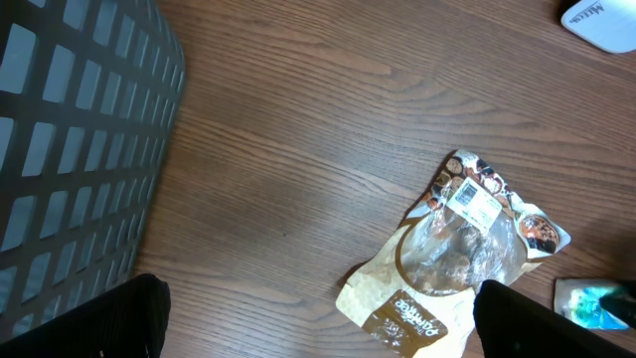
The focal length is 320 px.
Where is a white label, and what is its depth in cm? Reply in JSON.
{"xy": [473, 203], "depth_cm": 34.8}
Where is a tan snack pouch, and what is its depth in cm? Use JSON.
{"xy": [473, 237], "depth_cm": 34.5}
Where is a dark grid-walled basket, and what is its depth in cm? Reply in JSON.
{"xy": [93, 68], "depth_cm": 18.0}
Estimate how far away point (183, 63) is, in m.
0.329
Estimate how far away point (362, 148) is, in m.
0.371
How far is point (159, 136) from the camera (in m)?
0.320
